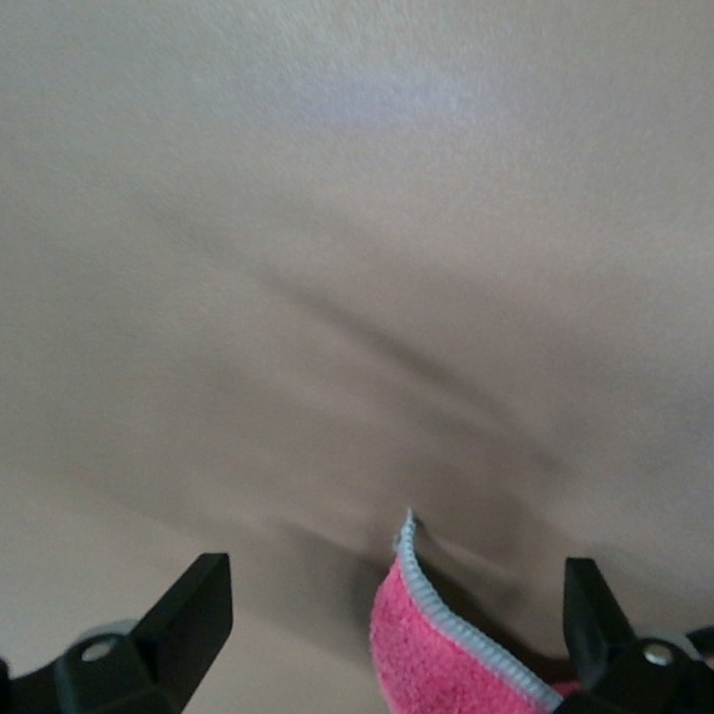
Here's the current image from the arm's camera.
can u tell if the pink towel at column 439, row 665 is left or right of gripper right
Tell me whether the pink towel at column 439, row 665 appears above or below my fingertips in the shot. below
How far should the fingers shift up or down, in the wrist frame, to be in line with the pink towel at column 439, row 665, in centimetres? down 1.7cm
